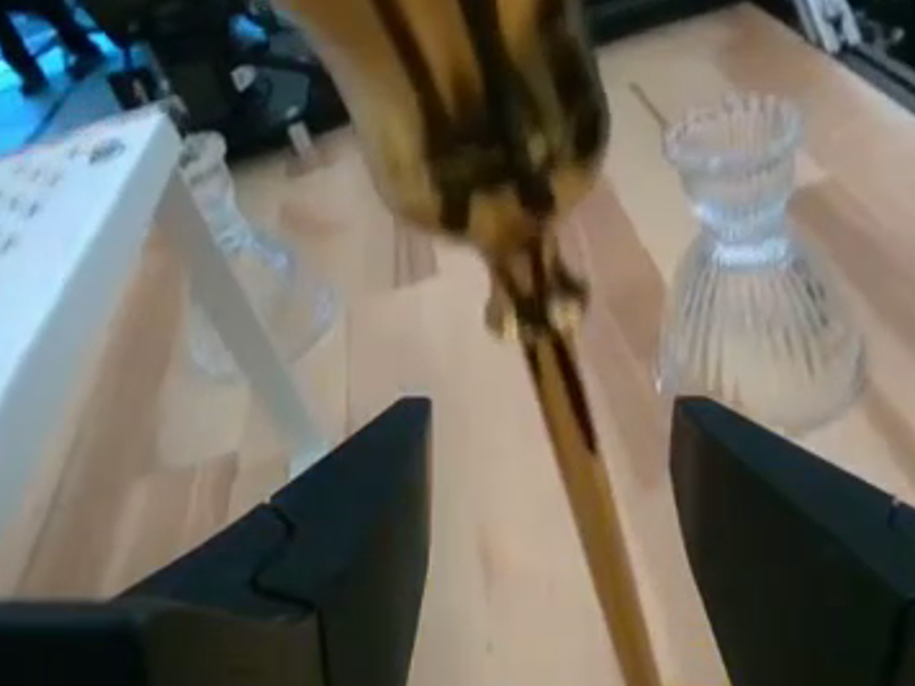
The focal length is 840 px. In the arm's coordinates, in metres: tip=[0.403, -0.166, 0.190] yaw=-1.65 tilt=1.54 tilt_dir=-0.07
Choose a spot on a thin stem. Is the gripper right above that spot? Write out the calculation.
Thin stem: at (559, 443)
Where the gripper would land: (558, 441)
Gap right in the image ~ 0.000 m
Gap up in the image ~ 0.003 m
Image right, in the arm's axes = (cos(yaw), sin(yaw)) = (cos(-1.65), sin(-1.65)) = (-0.079, -0.997)
Image up, in the arm's axes = (-sin(yaw), cos(yaw)) = (0.997, -0.079)
Move = gap right * image right + gap up * image up = 0.000 * (-0.079, -0.997) + 0.003 * (0.997, -0.079) = (0.003, 0.000) m
New position = tip + move = (0.403, -0.166) + (0.003, 0.000) = (0.406, -0.166) m
Distance to move = sqrt(0.003**2 + 0.000**2) = 0.003 m
Lined up (within 0.02 m)? 0.003 < 0.02, so yes
